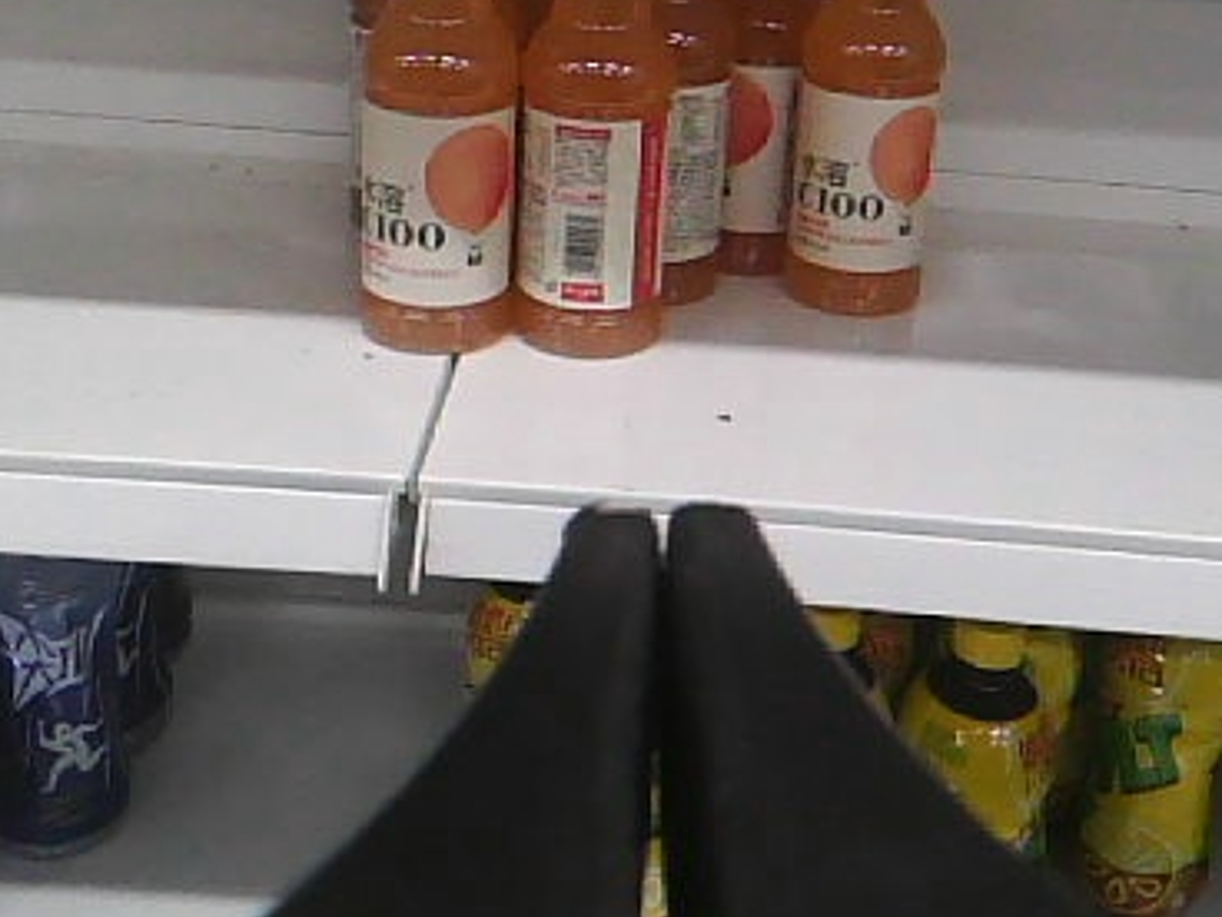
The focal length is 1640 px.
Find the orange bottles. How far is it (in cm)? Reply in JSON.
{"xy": [596, 104], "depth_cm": 64.4}
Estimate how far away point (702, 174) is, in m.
0.718
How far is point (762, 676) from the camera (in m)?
0.091
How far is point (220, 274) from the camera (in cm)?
73.8
